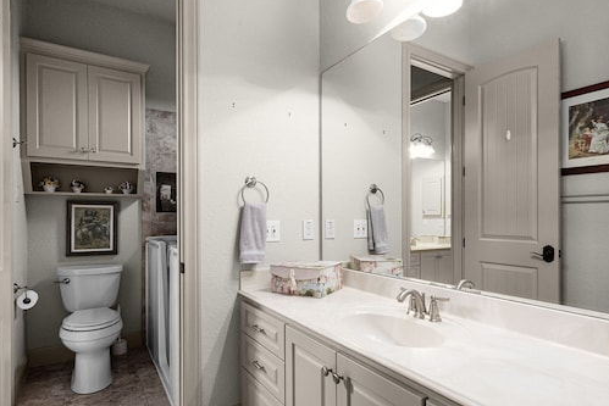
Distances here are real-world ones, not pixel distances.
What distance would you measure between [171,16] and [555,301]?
3404 millimetres

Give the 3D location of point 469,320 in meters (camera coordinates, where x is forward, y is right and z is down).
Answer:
(1.33, 0.60, 0.43)

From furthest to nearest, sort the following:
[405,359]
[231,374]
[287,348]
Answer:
[231,374], [287,348], [405,359]

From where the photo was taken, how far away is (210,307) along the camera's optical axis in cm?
183

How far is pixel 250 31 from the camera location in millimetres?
1967

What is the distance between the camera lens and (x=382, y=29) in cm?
181

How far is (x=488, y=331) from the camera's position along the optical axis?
122 cm

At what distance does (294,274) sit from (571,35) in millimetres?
1361

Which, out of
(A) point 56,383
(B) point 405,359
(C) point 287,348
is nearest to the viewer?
(B) point 405,359

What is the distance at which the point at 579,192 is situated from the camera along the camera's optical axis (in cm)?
107

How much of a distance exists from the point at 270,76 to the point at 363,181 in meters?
0.76

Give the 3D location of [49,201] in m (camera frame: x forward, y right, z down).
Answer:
(2.78, -1.91, -0.01)

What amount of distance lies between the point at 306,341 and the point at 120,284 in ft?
7.47

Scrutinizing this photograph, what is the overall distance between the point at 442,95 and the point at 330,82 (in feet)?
2.65

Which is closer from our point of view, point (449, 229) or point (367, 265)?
point (449, 229)

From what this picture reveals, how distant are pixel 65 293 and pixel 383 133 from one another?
8.12 feet

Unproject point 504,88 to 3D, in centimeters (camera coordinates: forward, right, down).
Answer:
(126, 68, -39)

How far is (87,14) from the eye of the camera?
2948 millimetres

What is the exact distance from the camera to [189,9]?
1.80 meters

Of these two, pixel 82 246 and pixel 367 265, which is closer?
pixel 367 265

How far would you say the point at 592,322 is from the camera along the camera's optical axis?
1027mm

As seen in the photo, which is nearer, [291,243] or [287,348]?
[287,348]

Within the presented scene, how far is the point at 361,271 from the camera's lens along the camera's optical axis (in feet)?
6.37
